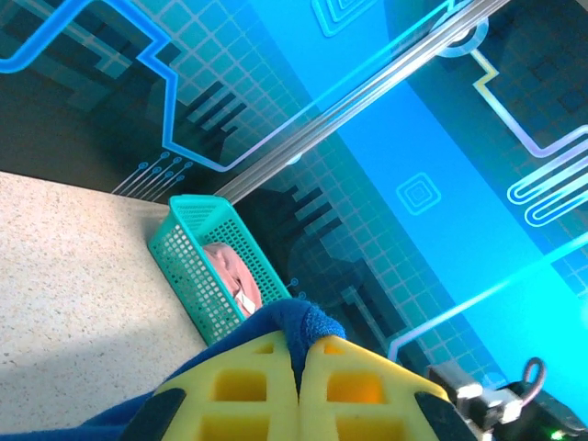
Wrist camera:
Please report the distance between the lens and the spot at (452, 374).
About 32.0 cm

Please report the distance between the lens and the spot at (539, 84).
About 71.1 cm

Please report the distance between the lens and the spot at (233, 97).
About 62.2 cm

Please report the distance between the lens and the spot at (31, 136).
About 46.2 cm

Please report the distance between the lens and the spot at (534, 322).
About 68.2 cm

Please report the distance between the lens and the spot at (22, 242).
About 44.8 cm

